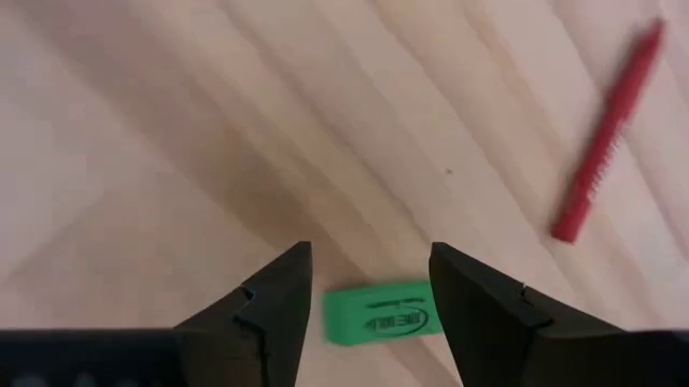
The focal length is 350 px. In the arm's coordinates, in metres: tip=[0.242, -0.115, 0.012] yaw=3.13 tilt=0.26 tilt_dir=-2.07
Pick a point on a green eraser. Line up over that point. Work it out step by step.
Green eraser: at (379, 315)
Spot straight below the gripper: (363, 238)
Gap right in the image ≈ 0.005 m
Gap up in the image ≈ -0.028 m
Image right, in the arm's axes = (cos(yaw), sin(yaw)) = (cos(3.13), sin(3.13)) = (-1.000, 0.012)
Image up, in the arm's axes = (-sin(yaw), cos(yaw)) = (-0.012, -1.000)
Move = gap right × image right + gap up × image up = 0.005 × (-1.000, 0.012) + (-0.028) × (-0.012, -1.000) = (-0.005, 0.028) m
New position = tip + move = (0.242, -0.115) + (-0.005, 0.028) = (0.237, -0.087) m
Length of the move = √((-0.005)² + 0.028²) = 0.028 m
Lined up already (within 0.02 m)? 0.028 ≥ 0.02, so no
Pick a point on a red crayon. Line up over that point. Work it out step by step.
Red crayon: at (606, 135)
Spot straight below the gripper: (363, 238)
Gap right in the image ≈ 0.094 m
Gap up in the image ≈ 0.039 m
Image right, in the arm's axes = (cos(yaw), sin(yaw)) = (cos(3.13), sin(3.13)) = (-1.000, 0.012)
Image up, in the arm's axes = (-sin(yaw), cos(yaw)) = (-0.012, -1.000)
Move = gap right × image right + gap up × image up = 0.094 × (-1.000, 0.012) + 0.039 × (-0.012, -1.000) = (-0.094, -0.038) m
New position = tip + move = (0.242, -0.115) + (-0.094, -0.038) = (0.148, -0.153) m
Length of the move = √((-0.094)² + (-0.038)²) = 0.101 m
Lined up already (within 0.02 m)? 0.101 ≥ 0.02, so no
